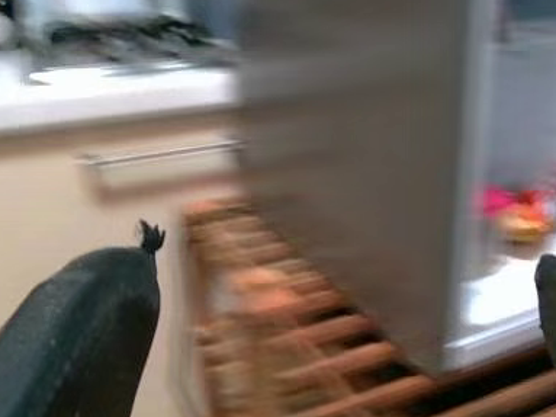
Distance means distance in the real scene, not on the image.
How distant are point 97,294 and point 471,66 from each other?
1.119ft

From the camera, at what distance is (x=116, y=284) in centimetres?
8.2

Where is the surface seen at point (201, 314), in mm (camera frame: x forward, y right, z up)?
(858, -111, -154)

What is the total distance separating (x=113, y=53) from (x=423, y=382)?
0.671m

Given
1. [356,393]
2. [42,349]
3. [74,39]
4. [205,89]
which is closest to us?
[42,349]

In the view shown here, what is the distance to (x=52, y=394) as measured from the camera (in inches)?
2.45

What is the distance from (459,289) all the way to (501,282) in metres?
0.097

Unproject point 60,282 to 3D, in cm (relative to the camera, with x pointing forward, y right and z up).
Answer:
(7.8, -2.8, -1.0)

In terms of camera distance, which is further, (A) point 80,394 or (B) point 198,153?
(B) point 198,153

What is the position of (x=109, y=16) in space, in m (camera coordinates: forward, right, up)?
(0.994, -0.279, 0.318)

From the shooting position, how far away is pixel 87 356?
7.0cm

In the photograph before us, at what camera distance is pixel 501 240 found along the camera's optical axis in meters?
0.531

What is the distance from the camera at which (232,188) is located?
852mm

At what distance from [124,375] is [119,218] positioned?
0.744 m

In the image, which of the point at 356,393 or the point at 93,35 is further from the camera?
the point at 93,35

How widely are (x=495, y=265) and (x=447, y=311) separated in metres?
0.114

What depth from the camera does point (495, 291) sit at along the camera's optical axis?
499 mm

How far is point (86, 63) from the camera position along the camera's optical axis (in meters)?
0.864

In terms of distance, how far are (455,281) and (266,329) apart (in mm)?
212

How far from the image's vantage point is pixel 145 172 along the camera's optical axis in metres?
0.792

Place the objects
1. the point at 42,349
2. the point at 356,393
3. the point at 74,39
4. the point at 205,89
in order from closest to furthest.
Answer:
the point at 42,349, the point at 356,393, the point at 205,89, the point at 74,39

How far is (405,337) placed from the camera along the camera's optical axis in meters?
0.474

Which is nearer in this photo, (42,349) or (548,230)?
(42,349)
